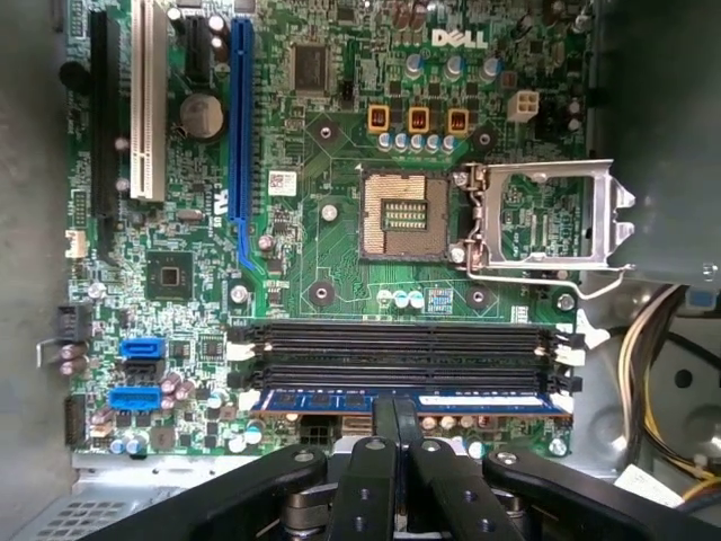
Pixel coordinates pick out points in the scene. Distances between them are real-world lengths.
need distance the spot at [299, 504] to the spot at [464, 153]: 16.7 centimeters or so.
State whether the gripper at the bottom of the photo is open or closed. The gripper is closed, with its fingertips together.
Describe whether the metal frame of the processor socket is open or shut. The metal frame is open, swung out to the right of the socket.
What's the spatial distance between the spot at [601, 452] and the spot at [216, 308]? Best guess: 21.1 centimeters.
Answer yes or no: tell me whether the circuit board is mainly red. No, the circuit board is mainly green.
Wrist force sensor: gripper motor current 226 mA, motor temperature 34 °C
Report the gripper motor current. The gripper motor current is 226 mA.
